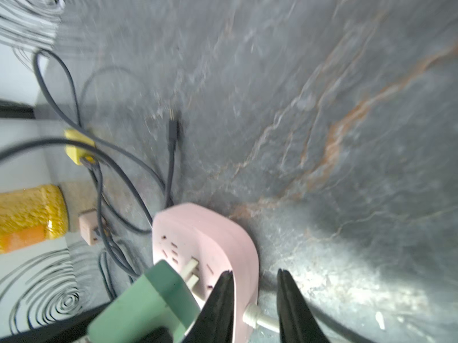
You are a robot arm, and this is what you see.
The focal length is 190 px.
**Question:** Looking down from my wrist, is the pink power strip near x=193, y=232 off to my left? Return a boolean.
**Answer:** true

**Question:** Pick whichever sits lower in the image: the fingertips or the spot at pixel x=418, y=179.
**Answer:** the fingertips

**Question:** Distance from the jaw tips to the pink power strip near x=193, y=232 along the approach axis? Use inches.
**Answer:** ~1.5 inches

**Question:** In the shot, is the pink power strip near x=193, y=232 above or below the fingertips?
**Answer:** above

